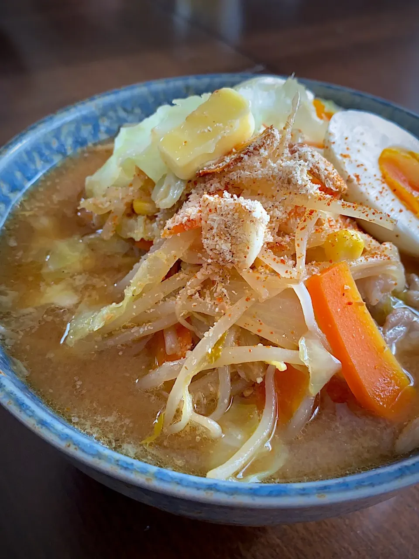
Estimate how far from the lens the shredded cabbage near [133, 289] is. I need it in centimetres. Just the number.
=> 22.2
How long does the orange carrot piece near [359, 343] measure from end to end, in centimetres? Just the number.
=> 4.7
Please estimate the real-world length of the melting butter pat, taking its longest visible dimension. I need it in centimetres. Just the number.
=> 3.3
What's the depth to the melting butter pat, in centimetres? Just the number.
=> 23.7
